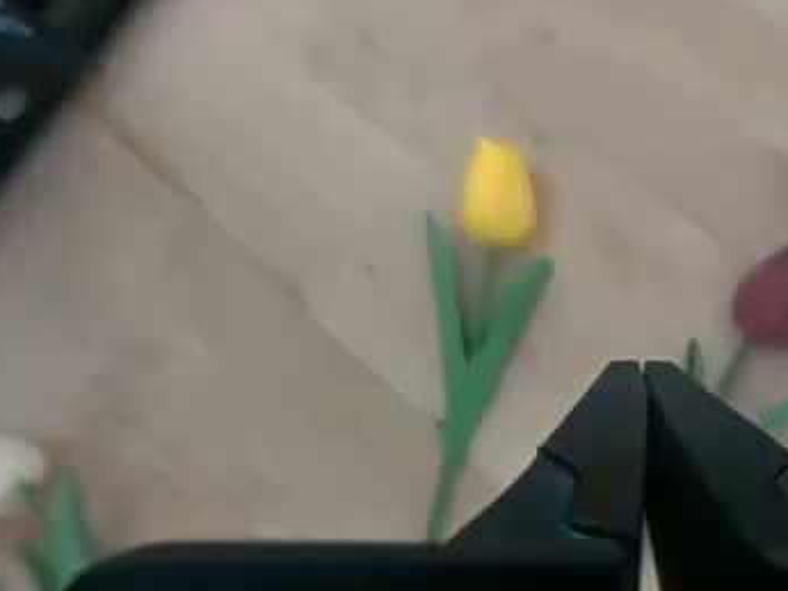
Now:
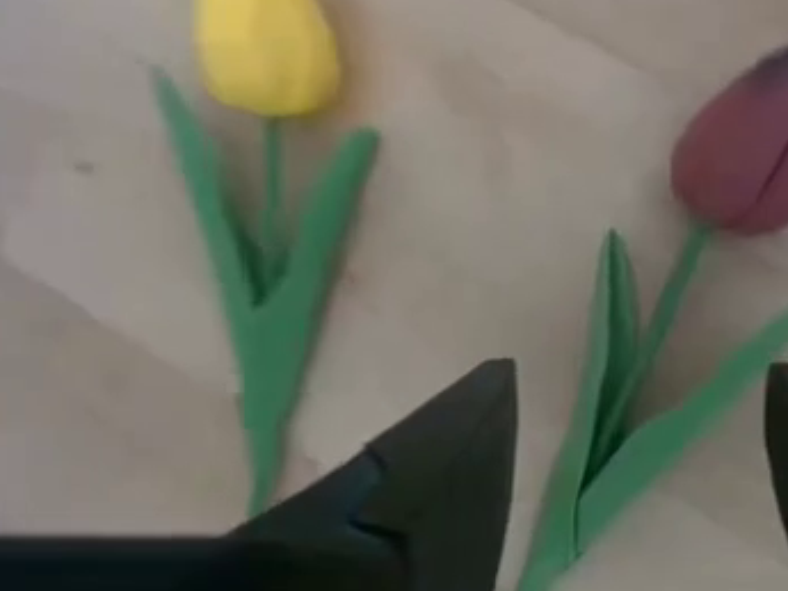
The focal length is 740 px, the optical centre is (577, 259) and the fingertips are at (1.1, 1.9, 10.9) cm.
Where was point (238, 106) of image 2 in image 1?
[479, 240]
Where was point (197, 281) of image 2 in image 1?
[426, 345]
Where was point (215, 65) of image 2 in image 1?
[472, 215]
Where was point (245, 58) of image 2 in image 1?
[491, 213]
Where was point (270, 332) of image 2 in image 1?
[469, 380]
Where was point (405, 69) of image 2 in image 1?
[573, 226]
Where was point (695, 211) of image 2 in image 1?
[744, 332]
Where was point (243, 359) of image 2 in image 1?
[449, 397]
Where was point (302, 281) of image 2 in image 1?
[495, 350]
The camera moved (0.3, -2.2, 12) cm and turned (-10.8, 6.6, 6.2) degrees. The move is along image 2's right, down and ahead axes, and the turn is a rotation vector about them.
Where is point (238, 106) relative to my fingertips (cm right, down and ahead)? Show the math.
Match in image 1: (479, 240)
Lens distortion: small
Corrected for the turn = (479, 240) rotated by (10.8, -6.6, -6.2) degrees = (378, 112)
Shift in x = 378 − 238 = 140 px
Pixels from centre = 378 − 577 = -199 px
Depth = (focal length × move right − pixels from centre × move ahead) / shift = (740 × 0.3 − (-199) × 12) / 140 = (222 − (-2388)) / 140 = 2610 / 140 = 18.6 cm
Right of the camera = (x − centre x) × depth / focal length = (238 − 577) × 18.6 / 740 = -8.5 cm
Down from the camera = (y − centre y) × depth / focal length = (106 − 259) × 18.6 / 740 = -3.8 cm
Offset = (right, down, depth) − fingertips = (-8.5, -3.8, 18.6) − (1.1, 1.9, 10.9) = (-9.6, -5.7, 7.7) cm
Would the fingertips close on that exact spot? no
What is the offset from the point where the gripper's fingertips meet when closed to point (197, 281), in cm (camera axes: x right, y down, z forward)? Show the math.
Match in image 1: (426, 345)
Lens distortion: small
Corrected for the turn = (426, 345) rotated by (10.8, -6.6, -6.2) degrees = (339, 227)
Shift in x = 339 − 197 = 142 px
Pixels from centre = 339 − 577 = -238 px
Depth = (focal length × move right − pixels from centre × move ahead) / shift = (740 × 0.3 − (-238) × 12) / 142 = (222 − (-2856)) / 142 = 3078 / 142 = 21.7 cm
Right of the camera = (x − centre x) × depth / focal length = (197 − 577) × 21.7 / 740 = -11.1 cm
Down from the camera = (y − centre y) × depth / focal length = (281 − 259) × 21.7 / 740 = 0.6 cm
Offset = (right, down, depth) − fingertips = (-11.1, 0.6, 21.7) − (1.1, 1.9, 10.9) = (-12.2, -1.3, 10.8) cm
Would the fingertips close on that exact spot? no
